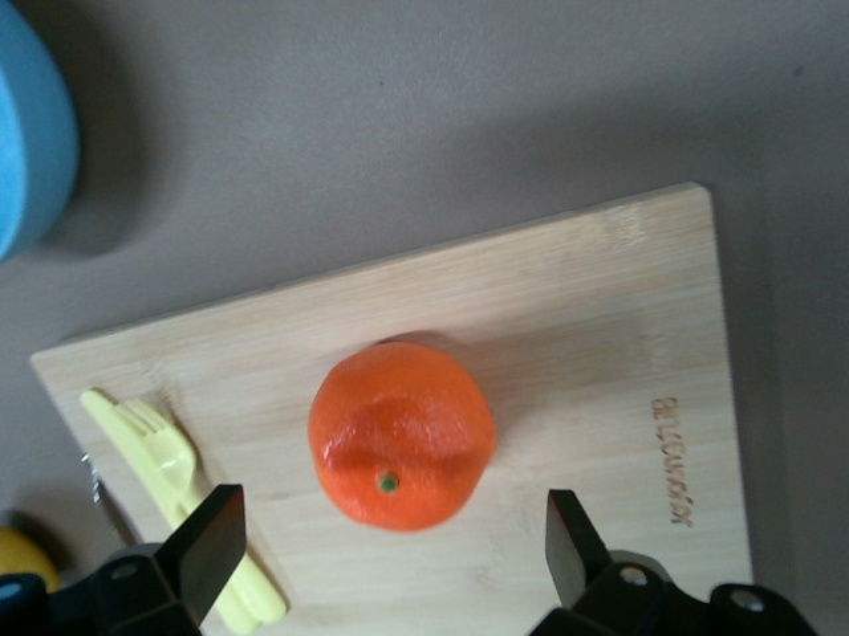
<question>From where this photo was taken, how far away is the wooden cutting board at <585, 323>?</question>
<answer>The distance from the camera to the wooden cutting board at <585, 323> is 8.4 inches.</answer>
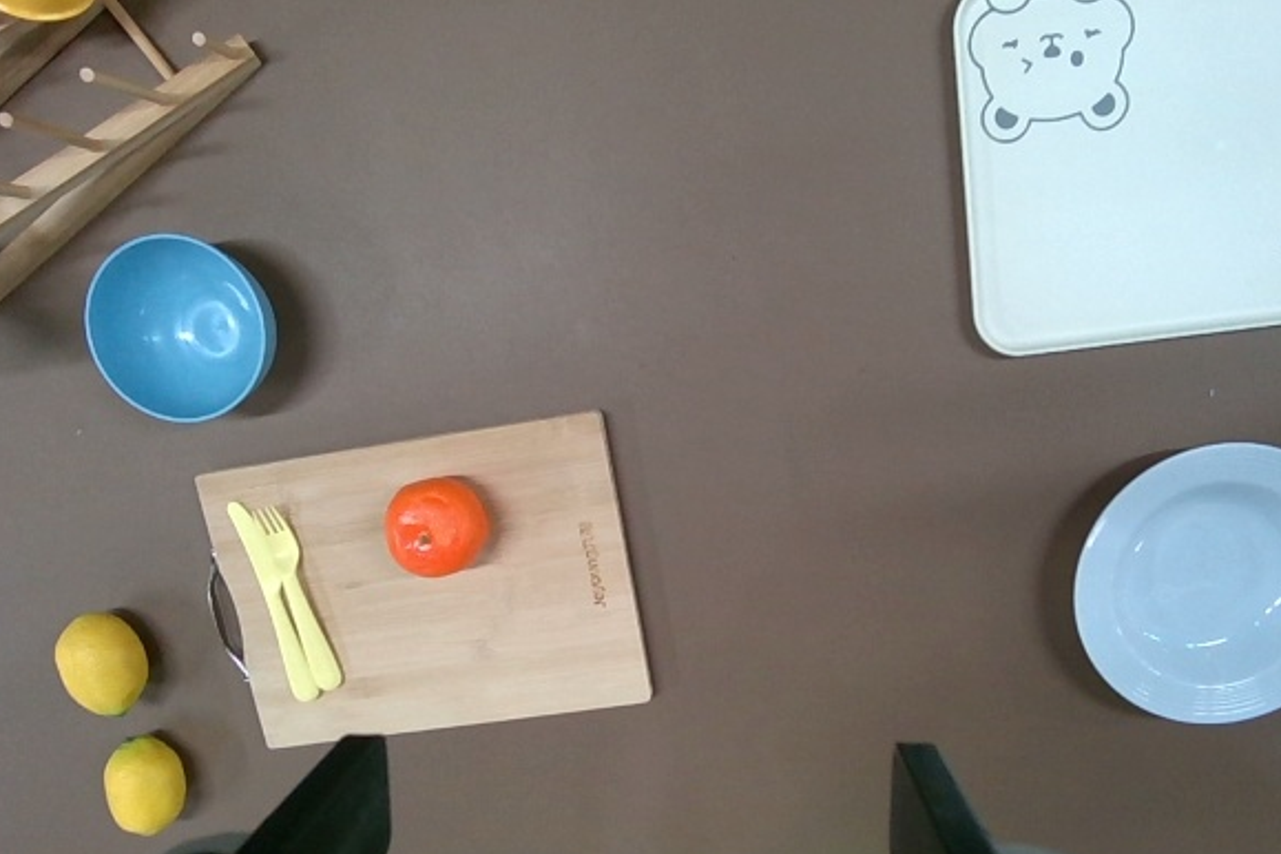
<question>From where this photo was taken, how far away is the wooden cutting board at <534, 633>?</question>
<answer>The distance from the camera to the wooden cutting board at <534, 633> is 27.2 inches.</answer>
